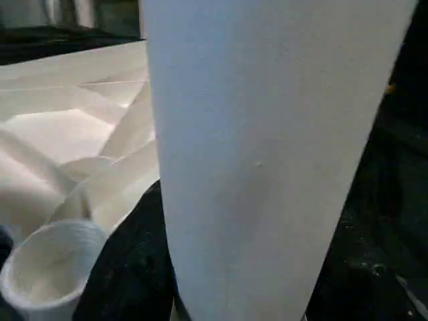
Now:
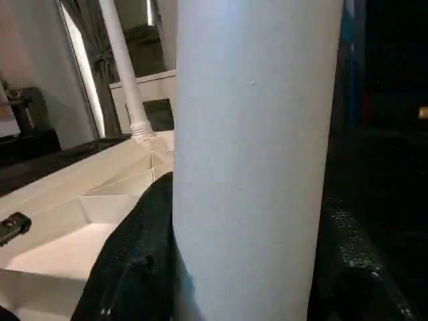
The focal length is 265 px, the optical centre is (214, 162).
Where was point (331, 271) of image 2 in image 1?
on the gripper
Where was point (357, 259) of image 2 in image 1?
on the gripper
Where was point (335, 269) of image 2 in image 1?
on the gripper
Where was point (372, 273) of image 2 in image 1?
on the gripper
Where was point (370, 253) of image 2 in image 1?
on the gripper
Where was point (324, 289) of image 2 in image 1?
on the gripper
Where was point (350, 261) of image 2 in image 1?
on the gripper
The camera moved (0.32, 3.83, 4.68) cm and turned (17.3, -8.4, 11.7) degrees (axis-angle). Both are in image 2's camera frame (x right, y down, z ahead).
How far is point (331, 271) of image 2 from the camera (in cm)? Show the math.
Match in image 1: it moves with the camera, so can't triangulate
Estimated depth ≈ 6.8 cm
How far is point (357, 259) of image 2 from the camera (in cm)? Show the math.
Match in image 1: it moves with the camera, so can't triangulate
Estimated depth ≈ 6.3 cm
